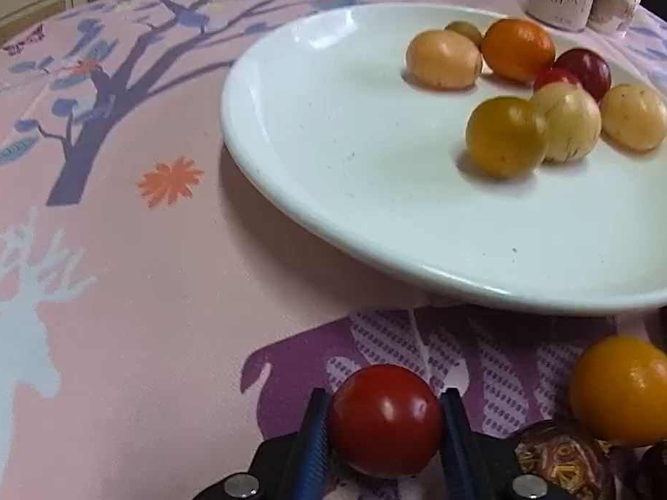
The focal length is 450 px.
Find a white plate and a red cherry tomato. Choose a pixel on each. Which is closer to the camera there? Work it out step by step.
White plate: pixel (355, 151), depth: about 19.2 cm
Red cherry tomato: pixel (383, 412), depth: about 10.5 cm
Depths: 10.5 < 19.2
Closer: red cherry tomato
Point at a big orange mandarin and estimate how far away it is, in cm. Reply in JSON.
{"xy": [629, 393], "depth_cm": 11.3}
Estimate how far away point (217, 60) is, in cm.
25.6
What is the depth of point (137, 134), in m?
0.21
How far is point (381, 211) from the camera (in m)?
0.17
